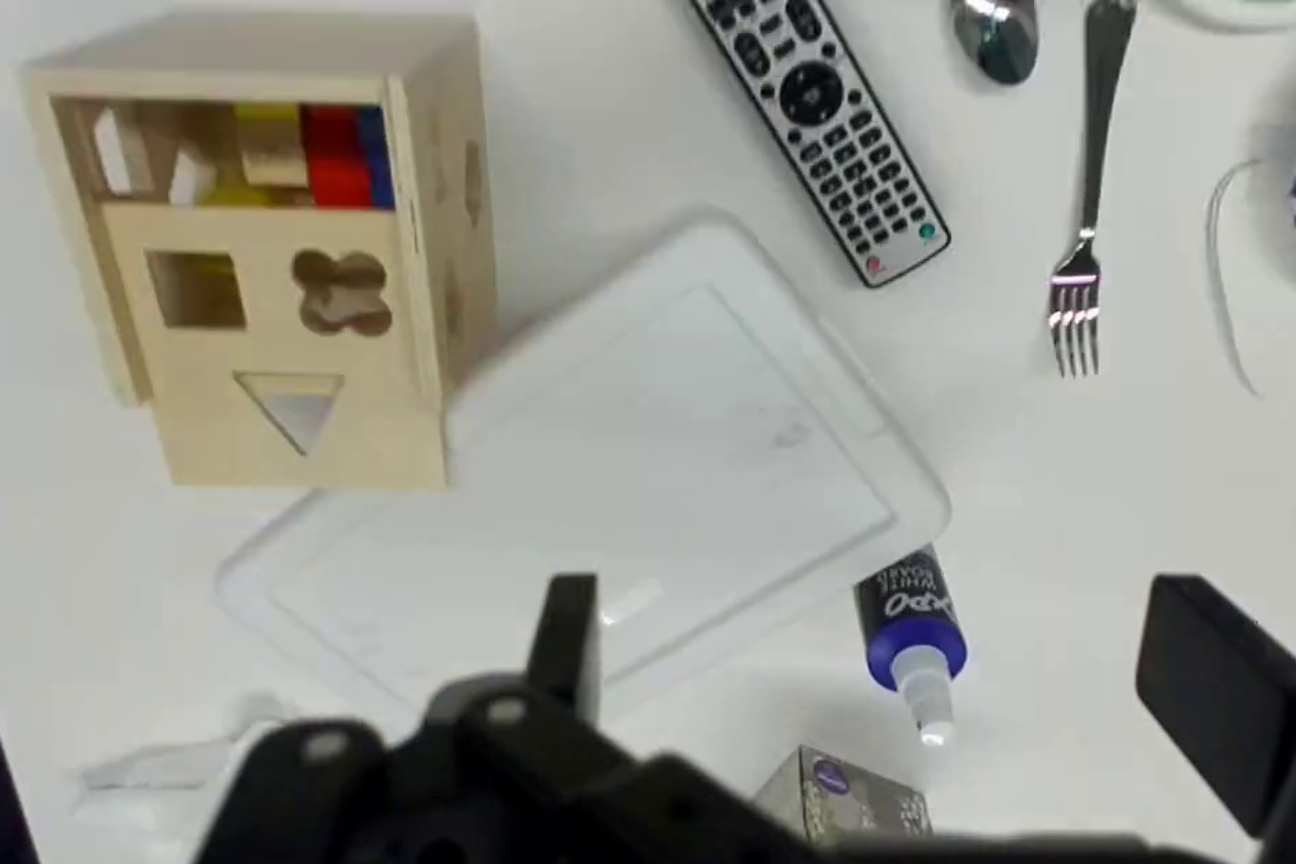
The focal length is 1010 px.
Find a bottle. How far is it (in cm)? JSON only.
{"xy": [912, 631], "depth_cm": 51.9}
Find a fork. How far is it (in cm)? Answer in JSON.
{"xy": [1084, 280], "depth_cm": 54.5}
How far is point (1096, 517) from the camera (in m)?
0.631
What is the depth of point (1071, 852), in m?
0.096
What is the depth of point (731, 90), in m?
0.493
